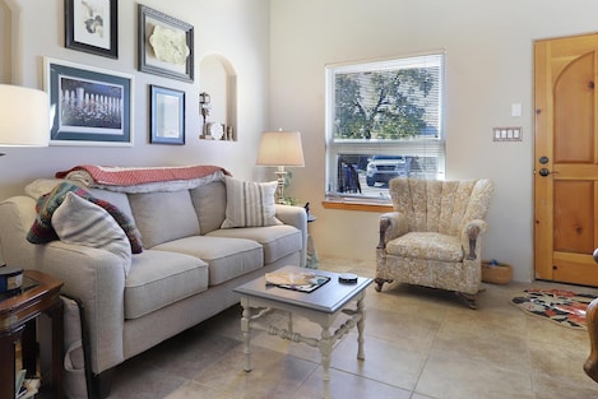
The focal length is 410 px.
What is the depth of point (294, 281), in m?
2.100
